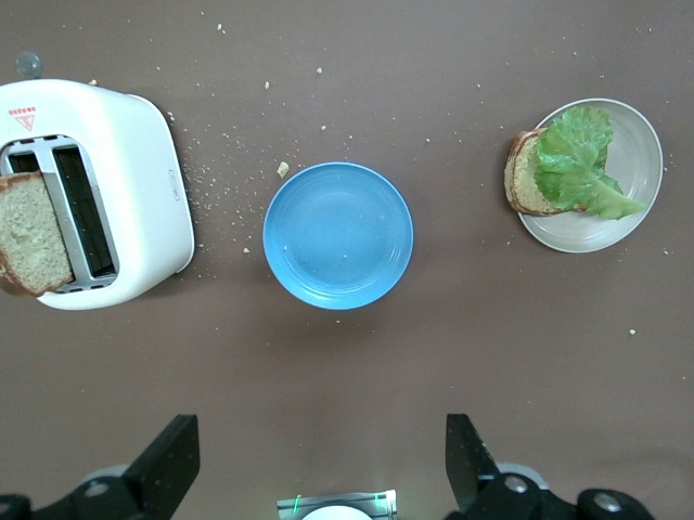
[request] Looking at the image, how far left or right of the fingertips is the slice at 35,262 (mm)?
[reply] Left 275 millimeters
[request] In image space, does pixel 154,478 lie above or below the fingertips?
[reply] Below
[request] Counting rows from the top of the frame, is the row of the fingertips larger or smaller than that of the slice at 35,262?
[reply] Larger
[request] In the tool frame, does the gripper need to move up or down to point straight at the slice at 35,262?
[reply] Up
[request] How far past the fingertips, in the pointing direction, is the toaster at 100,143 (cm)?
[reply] 23.9 centimeters
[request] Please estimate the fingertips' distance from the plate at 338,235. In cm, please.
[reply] 42.2 centimeters
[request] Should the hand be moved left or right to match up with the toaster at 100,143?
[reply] Left
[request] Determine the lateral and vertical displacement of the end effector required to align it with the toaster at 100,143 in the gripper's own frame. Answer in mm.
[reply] Left 224 millimeters and up 155 millimeters
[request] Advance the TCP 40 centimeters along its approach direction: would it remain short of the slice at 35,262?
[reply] No
